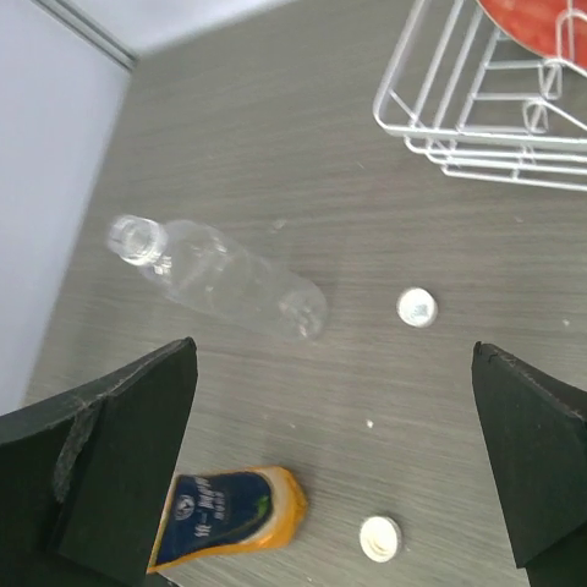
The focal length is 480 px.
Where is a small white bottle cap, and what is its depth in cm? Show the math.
Location: (379, 535)
Endpoints: (380, 516), (380, 561)
Apparent span = 561 - 516 = 45 px
True span ≈ 3.2 cm
Distance = focal length · true span / apparent span = 480 · 3.2 / 45 = 34.1 cm
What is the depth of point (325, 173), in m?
0.507
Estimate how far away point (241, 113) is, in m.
0.619
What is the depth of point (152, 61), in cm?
79.9
